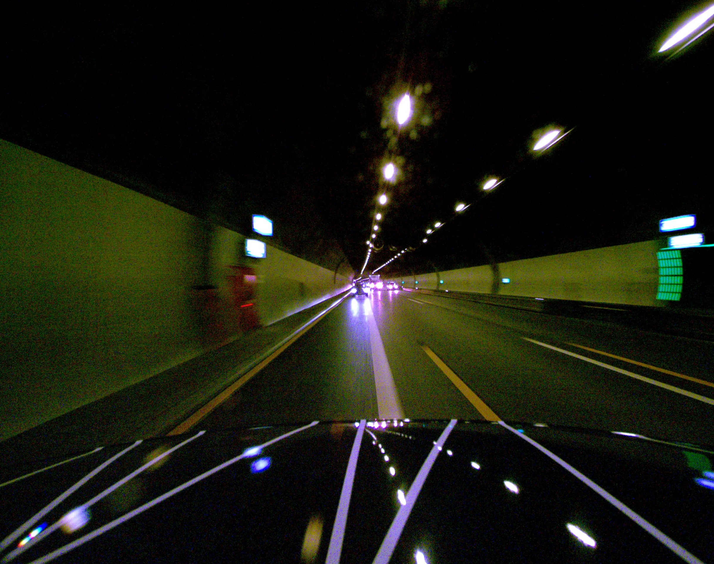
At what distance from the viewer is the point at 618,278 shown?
526 inches

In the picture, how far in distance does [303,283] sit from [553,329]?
12982mm

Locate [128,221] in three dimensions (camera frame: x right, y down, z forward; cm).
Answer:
(-360, -95, 435)

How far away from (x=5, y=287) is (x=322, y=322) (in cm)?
933

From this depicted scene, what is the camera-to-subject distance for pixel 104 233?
4.00m

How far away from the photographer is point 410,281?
235 feet

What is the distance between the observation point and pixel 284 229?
11.1m

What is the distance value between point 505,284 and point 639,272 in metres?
11.7

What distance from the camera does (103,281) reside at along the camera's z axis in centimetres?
403

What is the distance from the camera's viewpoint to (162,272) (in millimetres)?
5183

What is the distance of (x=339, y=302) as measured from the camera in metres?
23.4

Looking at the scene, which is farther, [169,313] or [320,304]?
[320,304]

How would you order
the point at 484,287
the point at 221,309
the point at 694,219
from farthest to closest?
the point at 484,287, the point at 694,219, the point at 221,309

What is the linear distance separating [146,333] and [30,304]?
1.61 metres

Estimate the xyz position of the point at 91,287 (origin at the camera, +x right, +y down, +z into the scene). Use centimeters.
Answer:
(-372, 8, 386)

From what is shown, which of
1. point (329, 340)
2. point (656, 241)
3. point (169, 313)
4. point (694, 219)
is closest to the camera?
point (169, 313)

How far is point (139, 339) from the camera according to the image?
4.49 meters

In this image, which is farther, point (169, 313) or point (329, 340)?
point (329, 340)

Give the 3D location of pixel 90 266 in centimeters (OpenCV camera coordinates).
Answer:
(-371, -21, 385)

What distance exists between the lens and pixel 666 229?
1027cm

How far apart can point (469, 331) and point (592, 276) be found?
11046 millimetres

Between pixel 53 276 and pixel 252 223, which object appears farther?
pixel 252 223

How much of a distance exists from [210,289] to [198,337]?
1.17 m
